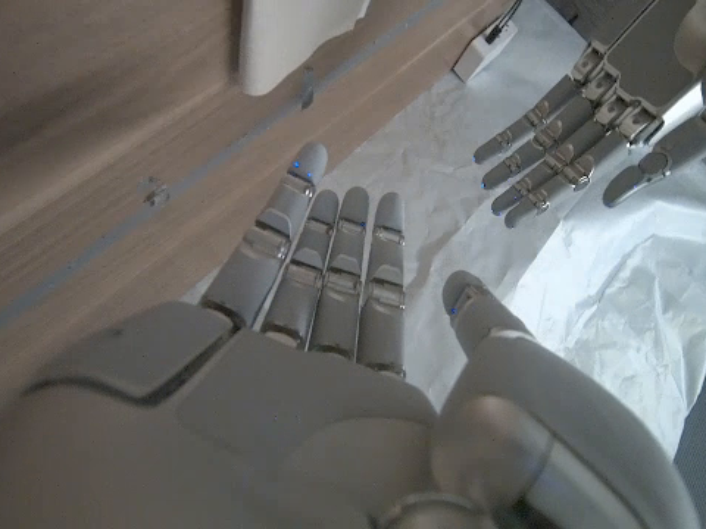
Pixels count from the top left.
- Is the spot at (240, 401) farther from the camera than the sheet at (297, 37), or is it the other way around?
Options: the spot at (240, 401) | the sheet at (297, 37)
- the sheet at (297, 37)
